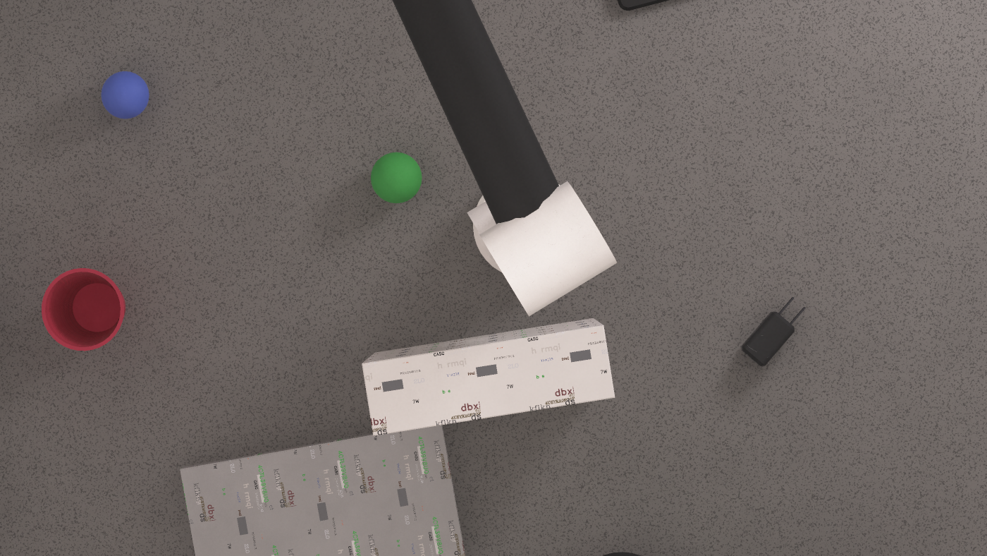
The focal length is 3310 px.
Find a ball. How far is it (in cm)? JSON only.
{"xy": [396, 177], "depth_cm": 274.1}
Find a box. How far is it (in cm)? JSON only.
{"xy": [488, 376], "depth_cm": 251.1}
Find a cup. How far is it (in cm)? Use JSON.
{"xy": [82, 309], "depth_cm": 278.1}
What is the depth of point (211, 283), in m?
2.785
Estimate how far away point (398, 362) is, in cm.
251.1
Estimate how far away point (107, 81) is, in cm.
275.4
